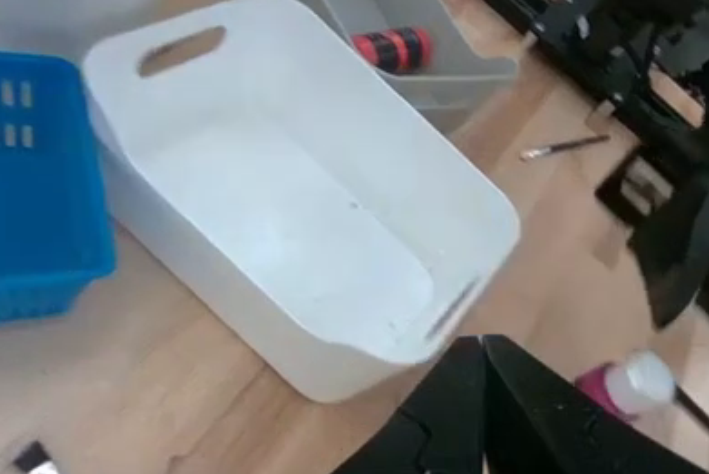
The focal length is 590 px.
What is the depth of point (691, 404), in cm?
45.0
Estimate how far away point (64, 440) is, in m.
0.240
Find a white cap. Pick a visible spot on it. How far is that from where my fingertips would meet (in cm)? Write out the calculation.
Where the fingertips would meet: pixel (488, 362), depth ≈ 11.0 cm
White cap: pixel (637, 380), depth ≈ 28.7 cm
Ahead = object depth − fingertip depth = 28.7 − 11.0 = 17.7 cm
Right of the fingertips ≈ 8.9 cm
Down from the fingertips ≈ 4.0 cm
Distance = √(ahead² + right² + down²) = √(17.7² + 8.9² + 4.0²) = 20.2 cm
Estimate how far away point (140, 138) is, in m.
0.317
